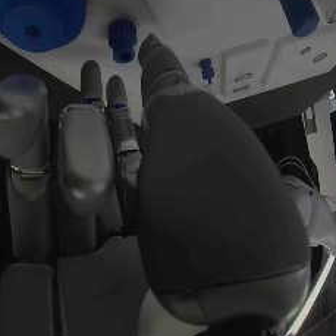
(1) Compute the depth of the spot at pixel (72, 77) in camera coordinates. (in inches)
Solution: Approx. 6.8 inches.
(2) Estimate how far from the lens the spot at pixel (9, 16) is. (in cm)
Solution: Approx. 6.8 centimetres.
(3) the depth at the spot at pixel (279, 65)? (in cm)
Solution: Approx. 21.5 centimetres.
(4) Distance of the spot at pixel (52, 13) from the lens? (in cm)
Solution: Approx. 7.8 centimetres.
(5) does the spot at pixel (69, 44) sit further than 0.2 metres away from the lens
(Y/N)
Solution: N.
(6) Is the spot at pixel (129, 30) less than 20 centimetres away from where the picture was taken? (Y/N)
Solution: Y.
